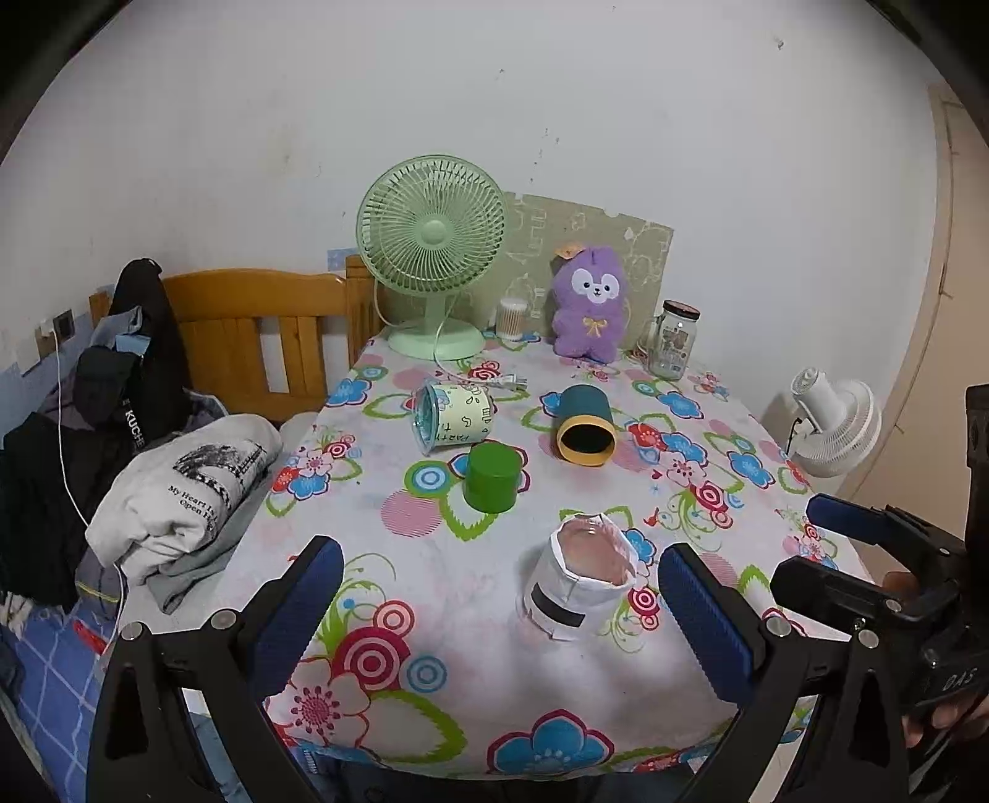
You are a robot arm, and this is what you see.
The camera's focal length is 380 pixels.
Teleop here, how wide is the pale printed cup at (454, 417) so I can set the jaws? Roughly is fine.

7 centimetres

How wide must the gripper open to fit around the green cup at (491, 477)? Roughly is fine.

5 centimetres

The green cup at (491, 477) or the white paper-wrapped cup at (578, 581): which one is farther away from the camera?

The green cup

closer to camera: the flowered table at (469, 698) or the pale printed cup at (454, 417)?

The flowered table

